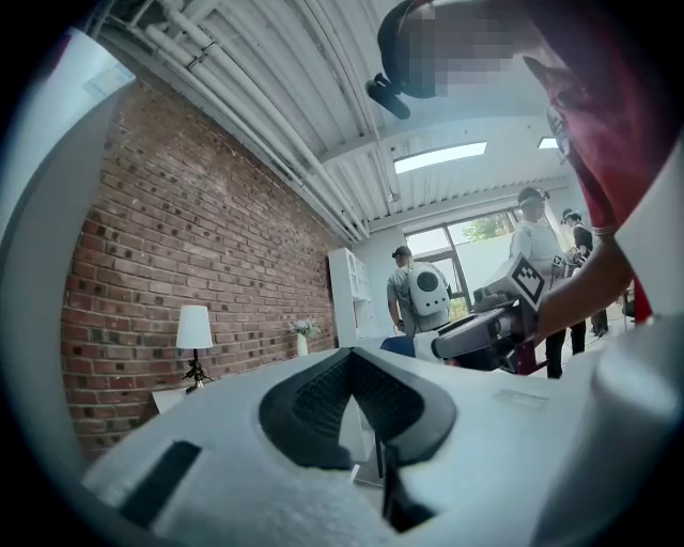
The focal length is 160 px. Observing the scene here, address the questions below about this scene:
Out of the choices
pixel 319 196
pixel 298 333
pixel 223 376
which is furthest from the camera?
pixel 319 196

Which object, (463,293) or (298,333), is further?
(463,293)

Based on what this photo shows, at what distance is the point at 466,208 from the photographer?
8.761ft

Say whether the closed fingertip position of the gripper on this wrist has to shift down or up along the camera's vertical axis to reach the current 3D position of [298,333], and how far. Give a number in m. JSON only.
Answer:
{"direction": "down", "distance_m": 0.420}

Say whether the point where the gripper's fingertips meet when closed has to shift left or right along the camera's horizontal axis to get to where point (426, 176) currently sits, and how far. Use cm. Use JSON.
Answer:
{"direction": "right", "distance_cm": 130.1}

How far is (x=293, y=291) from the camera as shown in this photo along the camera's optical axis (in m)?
1.427

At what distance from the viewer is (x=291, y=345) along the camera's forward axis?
4.020 feet

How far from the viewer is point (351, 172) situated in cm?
209.1

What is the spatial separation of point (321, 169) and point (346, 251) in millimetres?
1053

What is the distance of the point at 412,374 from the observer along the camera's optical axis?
0.069m

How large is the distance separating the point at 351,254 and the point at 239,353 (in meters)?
1.793

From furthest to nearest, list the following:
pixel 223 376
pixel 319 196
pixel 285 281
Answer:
pixel 319 196 → pixel 285 281 → pixel 223 376

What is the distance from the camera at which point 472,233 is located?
2819 millimetres

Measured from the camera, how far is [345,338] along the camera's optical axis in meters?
1.847

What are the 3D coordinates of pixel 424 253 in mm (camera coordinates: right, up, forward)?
(1623, 403, 3113)

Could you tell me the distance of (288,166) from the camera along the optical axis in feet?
5.008

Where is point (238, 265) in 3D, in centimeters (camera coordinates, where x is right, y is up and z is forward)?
(-71.3, 5.2, 96.0)

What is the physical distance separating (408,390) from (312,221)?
2218 millimetres

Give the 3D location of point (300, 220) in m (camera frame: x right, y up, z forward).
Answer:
(-0.534, 0.626, 1.823)

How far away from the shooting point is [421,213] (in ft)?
9.600

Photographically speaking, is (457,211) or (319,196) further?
(457,211)

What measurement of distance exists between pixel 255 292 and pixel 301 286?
55.7 centimetres

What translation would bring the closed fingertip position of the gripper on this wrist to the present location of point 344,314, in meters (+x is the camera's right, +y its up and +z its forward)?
(-0.023, -0.449, 1.803)

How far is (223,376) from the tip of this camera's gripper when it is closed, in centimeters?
101.8

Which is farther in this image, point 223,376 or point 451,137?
point 451,137

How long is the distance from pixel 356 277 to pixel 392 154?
176.5 cm

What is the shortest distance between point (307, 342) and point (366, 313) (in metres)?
1.189
